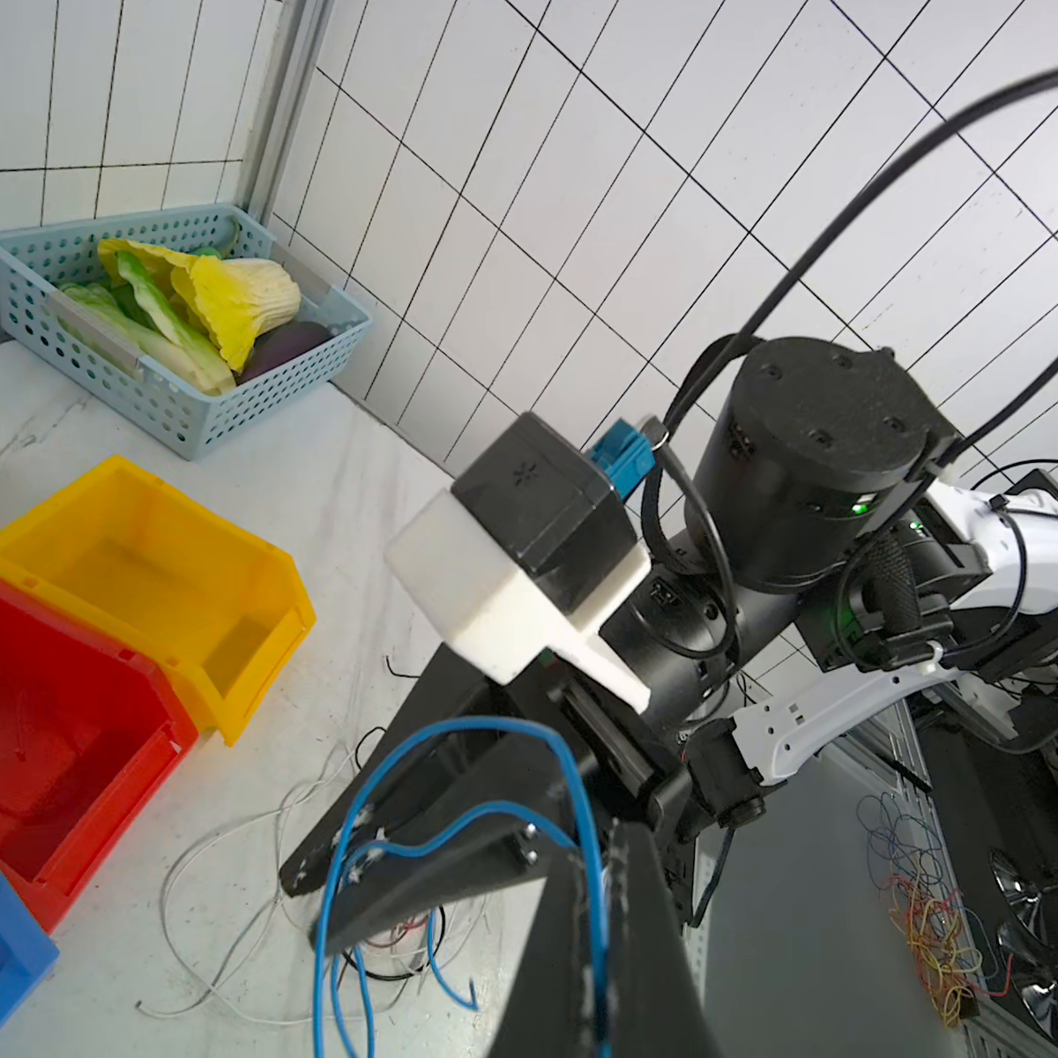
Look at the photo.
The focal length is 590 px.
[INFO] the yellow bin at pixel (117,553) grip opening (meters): 0.108
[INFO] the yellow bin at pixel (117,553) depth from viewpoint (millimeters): 465
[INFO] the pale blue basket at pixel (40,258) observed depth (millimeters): 519
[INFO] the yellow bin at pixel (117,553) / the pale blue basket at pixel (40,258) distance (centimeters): 26.8
